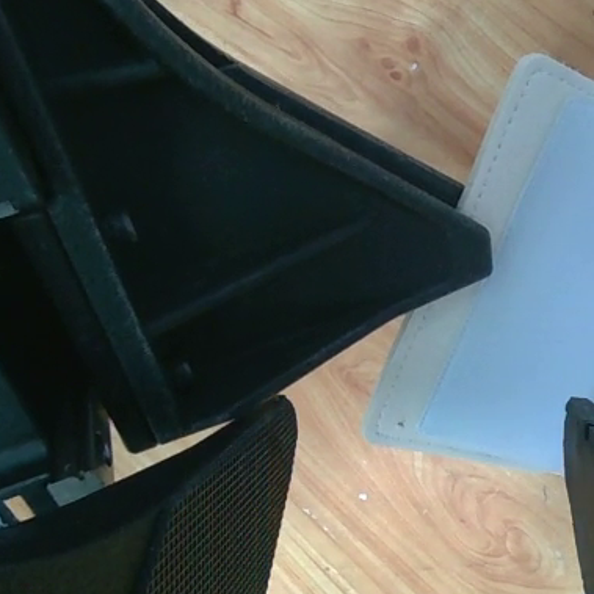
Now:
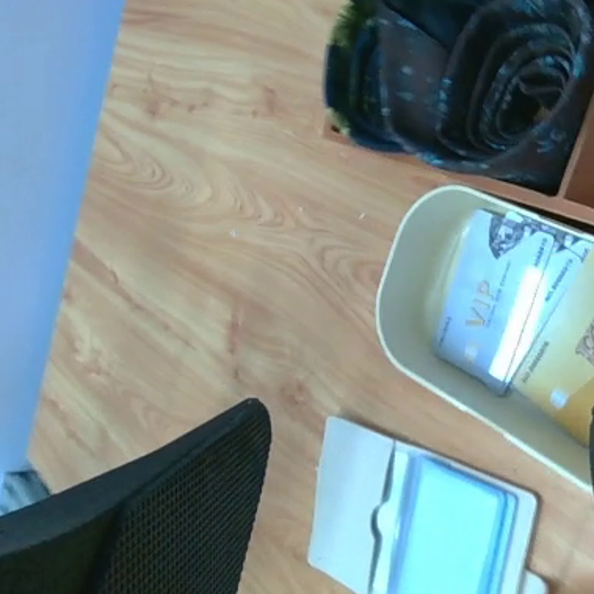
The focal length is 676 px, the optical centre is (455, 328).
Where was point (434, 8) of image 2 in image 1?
out of view
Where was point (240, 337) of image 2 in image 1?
out of view
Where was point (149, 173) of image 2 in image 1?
out of view
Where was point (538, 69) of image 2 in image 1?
out of view
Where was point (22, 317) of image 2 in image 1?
out of view
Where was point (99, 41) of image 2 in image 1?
out of view
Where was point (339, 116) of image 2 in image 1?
out of view
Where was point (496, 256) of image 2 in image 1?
out of view
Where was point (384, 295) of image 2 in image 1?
out of view
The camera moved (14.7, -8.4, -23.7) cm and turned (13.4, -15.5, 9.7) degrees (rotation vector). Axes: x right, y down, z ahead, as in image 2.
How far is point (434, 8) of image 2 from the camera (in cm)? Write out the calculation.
Match in image 1: out of view, so can't triangulate
Estimated depth ≈ 31.9 cm
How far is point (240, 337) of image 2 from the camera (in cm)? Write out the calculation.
Match in image 1: out of view, so can't triangulate
Estimated depth ≈ 52.5 cm
